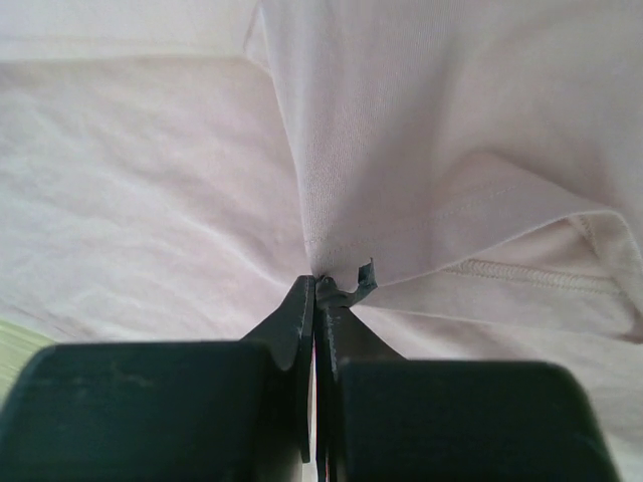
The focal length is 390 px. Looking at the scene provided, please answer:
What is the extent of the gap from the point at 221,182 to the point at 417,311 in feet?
0.427

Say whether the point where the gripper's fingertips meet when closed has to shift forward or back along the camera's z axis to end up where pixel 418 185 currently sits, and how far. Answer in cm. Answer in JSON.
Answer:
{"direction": "forward", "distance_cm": 2.4}

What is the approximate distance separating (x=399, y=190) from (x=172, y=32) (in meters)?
0.153

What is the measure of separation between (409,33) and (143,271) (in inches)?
8.82

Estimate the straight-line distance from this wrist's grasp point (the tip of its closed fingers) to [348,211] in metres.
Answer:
0.036

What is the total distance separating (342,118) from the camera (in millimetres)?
162

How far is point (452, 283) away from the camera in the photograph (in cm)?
18.1

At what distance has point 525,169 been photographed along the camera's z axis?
0.543ft

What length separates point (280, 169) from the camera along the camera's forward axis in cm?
21.1

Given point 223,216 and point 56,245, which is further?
point 56,245

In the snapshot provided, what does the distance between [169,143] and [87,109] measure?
68 mm

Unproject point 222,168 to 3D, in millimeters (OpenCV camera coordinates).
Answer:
(-57, -41, 224)

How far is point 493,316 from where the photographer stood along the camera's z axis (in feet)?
0.586

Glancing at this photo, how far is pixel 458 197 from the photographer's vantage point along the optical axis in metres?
0.171

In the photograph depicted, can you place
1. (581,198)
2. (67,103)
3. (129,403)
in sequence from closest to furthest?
1. (129,403)
2. (581,198)
3. (67,103)

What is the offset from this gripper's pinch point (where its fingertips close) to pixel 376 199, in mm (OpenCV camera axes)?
(25, -35, 18)

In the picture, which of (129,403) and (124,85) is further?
(124,85)

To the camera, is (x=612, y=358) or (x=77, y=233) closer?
(x=612, y=358)

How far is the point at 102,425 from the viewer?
0.100 feet

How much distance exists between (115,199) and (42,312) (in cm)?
15.2

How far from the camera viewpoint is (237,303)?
0.249m

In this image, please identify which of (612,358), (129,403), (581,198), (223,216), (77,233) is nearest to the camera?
(129,403)

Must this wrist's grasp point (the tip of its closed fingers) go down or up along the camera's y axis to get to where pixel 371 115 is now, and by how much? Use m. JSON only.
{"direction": "up", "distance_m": 0.070}

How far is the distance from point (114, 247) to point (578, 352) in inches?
11.35

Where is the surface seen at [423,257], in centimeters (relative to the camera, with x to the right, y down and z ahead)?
(4.3, 0.7, 16.9)

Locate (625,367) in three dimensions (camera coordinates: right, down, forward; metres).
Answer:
(0.136, 0.057, 0.175)

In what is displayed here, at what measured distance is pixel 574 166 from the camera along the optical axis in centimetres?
16.0
